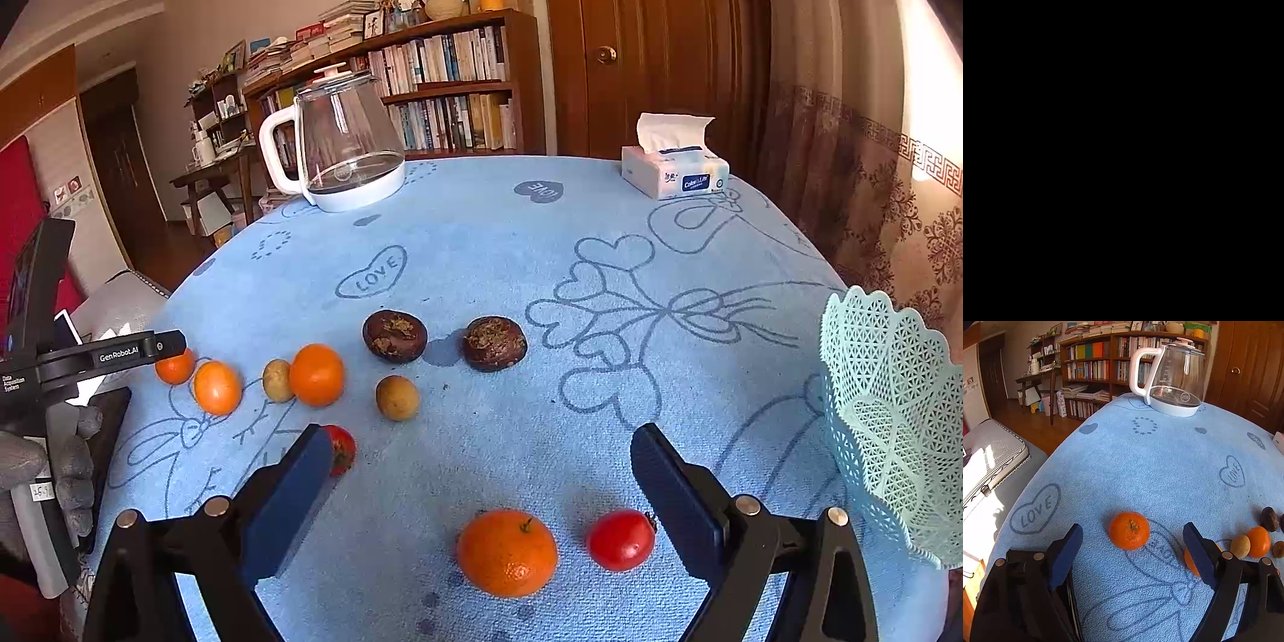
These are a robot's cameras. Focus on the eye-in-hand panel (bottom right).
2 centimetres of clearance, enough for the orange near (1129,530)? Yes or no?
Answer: no
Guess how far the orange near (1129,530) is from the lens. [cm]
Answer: approx. 12.7 centimetres
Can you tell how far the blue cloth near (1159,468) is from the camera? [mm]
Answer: approx. 213 millimetres
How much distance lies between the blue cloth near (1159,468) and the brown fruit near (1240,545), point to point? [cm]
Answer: approx. 14.9 centimetres
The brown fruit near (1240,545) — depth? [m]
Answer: approx. 0.126 metres
